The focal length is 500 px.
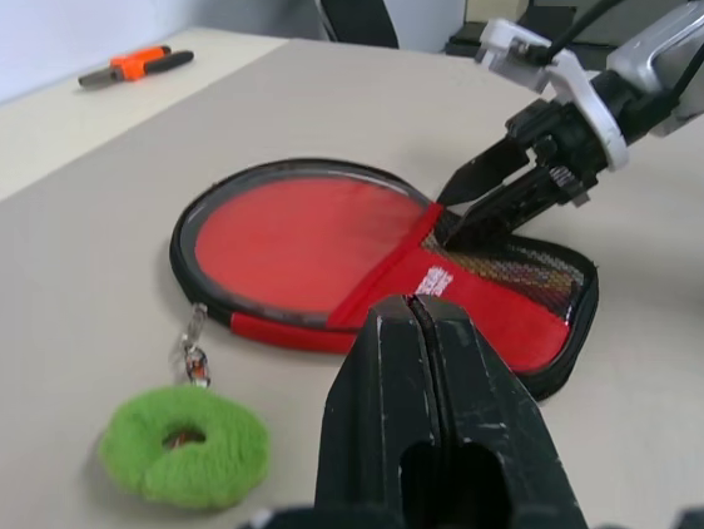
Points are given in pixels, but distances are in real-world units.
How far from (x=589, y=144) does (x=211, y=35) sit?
0.704m

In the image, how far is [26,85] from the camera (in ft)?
1.958

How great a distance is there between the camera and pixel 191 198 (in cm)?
39.1

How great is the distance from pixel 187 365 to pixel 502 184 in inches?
9.01

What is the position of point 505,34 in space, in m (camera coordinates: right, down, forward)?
(0.085, -0.128, 0.272)

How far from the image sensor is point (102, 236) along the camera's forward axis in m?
0.354

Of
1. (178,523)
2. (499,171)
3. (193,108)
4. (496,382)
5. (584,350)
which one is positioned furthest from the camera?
(193,108)

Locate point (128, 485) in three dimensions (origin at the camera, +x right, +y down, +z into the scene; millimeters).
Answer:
(-90, 89, 199)

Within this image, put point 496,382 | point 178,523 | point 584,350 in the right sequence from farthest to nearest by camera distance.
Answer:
point 584,350 > point 178,523 > point 496,382

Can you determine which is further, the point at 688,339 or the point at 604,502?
the point at 688,339

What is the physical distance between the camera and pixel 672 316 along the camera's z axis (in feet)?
0.922

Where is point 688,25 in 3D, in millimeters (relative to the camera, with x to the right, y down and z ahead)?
(181, -129, 258)

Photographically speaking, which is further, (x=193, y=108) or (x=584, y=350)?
(x=193, y=108)

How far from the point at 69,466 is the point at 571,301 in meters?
0.260

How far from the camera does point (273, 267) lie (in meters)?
0.312

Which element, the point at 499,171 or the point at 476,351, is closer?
the point at 476,351

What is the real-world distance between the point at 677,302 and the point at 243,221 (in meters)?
0.285

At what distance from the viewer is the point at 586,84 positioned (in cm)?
26.6

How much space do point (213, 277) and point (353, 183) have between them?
14.1 centimetres

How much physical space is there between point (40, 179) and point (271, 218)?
0.223 m

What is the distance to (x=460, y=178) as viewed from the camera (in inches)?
13.27

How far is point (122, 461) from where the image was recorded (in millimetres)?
204

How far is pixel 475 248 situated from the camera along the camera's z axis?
311 mm
